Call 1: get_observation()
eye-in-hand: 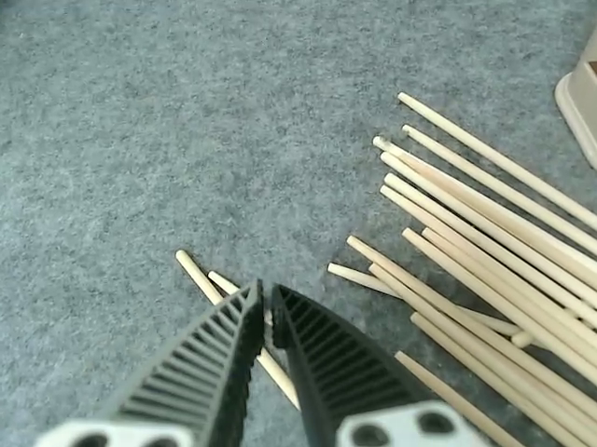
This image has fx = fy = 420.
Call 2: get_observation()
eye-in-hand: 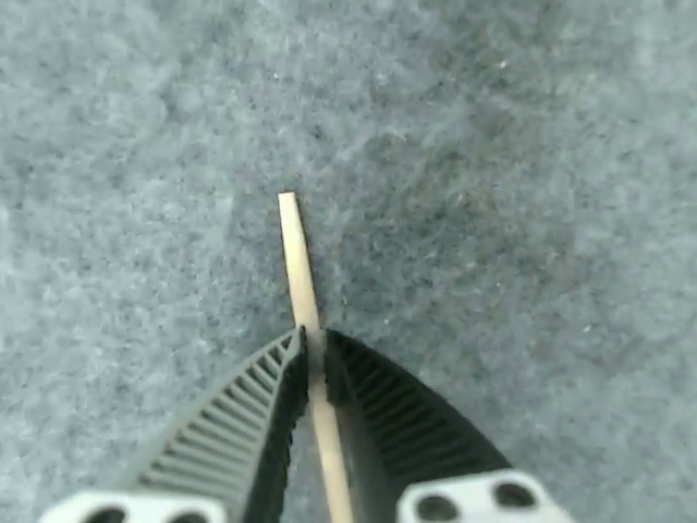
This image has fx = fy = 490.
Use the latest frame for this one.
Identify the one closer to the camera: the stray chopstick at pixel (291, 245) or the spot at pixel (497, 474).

The spot at pixel (497, 474)

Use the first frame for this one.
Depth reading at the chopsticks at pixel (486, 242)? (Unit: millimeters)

Roughly 192mm

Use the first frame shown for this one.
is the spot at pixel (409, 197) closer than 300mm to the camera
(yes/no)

Yes

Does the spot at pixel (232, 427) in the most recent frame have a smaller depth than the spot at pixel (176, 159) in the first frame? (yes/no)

Yes

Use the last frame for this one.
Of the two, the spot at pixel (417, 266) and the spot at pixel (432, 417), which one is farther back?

The spot at pixel (417, 266)

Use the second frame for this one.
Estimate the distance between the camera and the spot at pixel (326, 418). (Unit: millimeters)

Roughly 121mm

